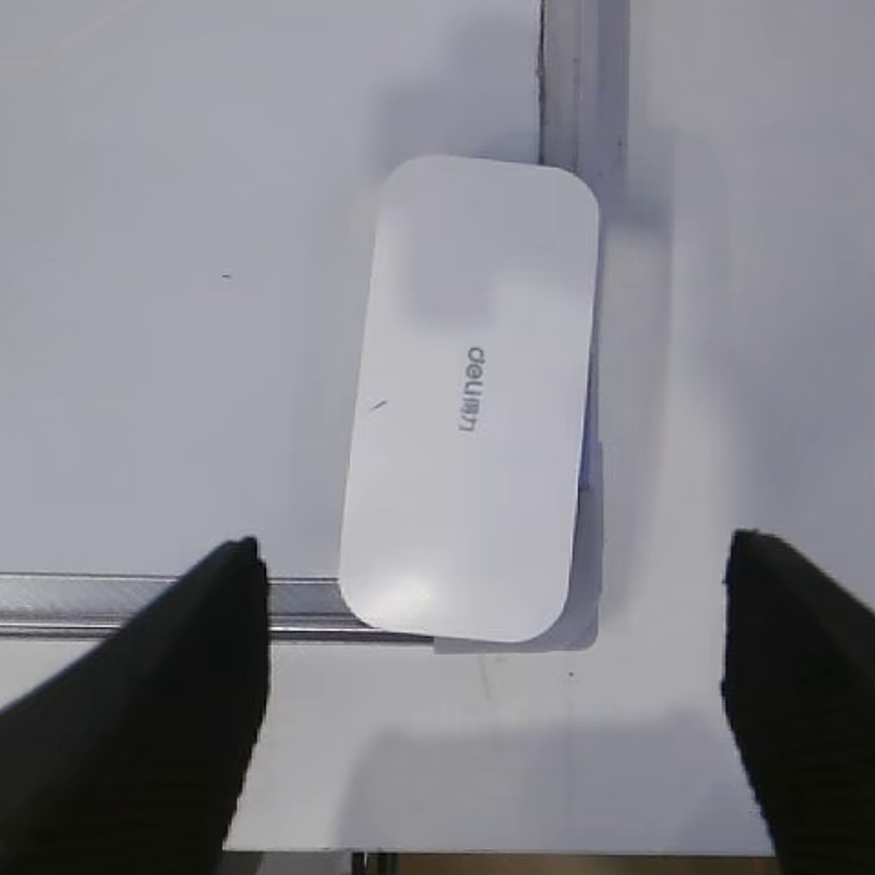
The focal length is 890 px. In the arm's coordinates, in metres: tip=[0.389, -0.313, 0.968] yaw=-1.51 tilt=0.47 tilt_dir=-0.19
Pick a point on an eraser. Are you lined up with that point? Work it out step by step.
Eraser: pixel (473, 392)
Going straight down, the gripper lands at: (433, 511)
Error right in the image ≈ 0.011 m
Error up in the image ≈ 0.031 m
Image right, in the arm's axes = (cos(yaw), sin(yaw)) = (cos(-1.51), sin(-1.51)) = (0.061, -0.998)
Image up, in the arm's axes = (-sin(yaw), cos(yaw)) = (0.998, 0.061)
Move = error right · image right + error up · image up = 0.011 · (0.061, -0.998) + 0.031 · (0.998, 0.061) = (0.032, -0.009) m
Goal = tip + move = (0.389, -0.313) + (0.032, -0.009) = (0.421, -0.322) m
Distance to move = √(0.032² + (-0.009)²) = 0.033 m
Lined up (within 0.02 m)? 0.033 ≥ 0.02, so no
